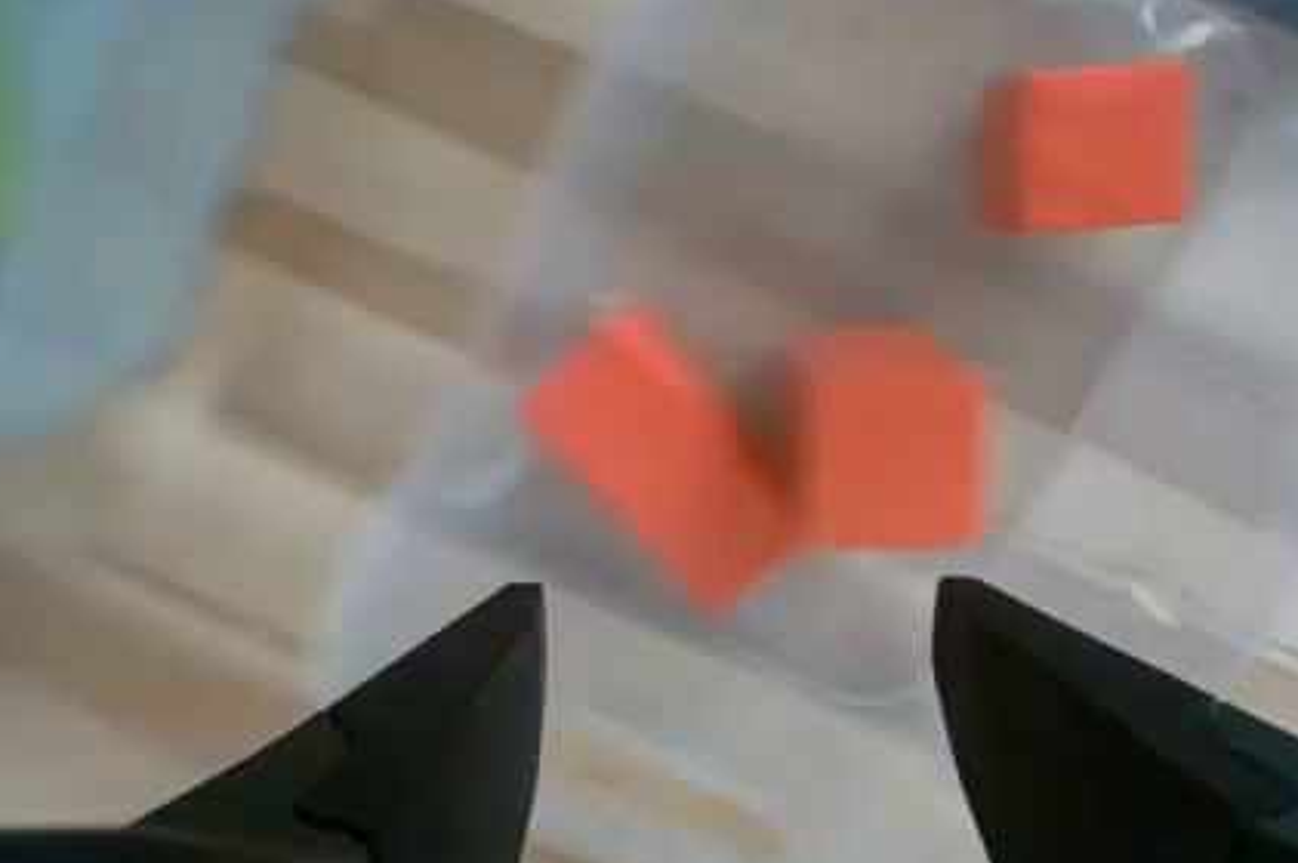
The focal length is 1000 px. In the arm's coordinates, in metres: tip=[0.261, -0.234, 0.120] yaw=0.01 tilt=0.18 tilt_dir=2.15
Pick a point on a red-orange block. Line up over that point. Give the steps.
Red-orange block: at (895, 417)
Going straight down, the gripper lands at: (756, 441)
Error right in the image ≈ 0.023 m
Error up in the image ≈ 0.013 m
Image right, in the arm's axes = (cos(yaw), sin(yaw)) = (cos(0.01), sin(0.01)) = (1.000, 0.010)
Image up, in the arm's axes = (-sin(yaw), cos(yaw)) = (-0.010, 1.000)
Move = error right * image right + error up * image up = 0.023 * (1.000, 0.010) + 0.013 * (-0.010, 1.000) = (0.023, 0.013) m
Goal = tip + move = (0.261, -0.234) + (0.023, 0.013) = (0.284, -0.221) m
Distance to move = sqrt(0.023^2 + 0.013^2) = 0.026 m
Lined up to begin with (within 0.02 m)? 0.026 >= 0.02, so no
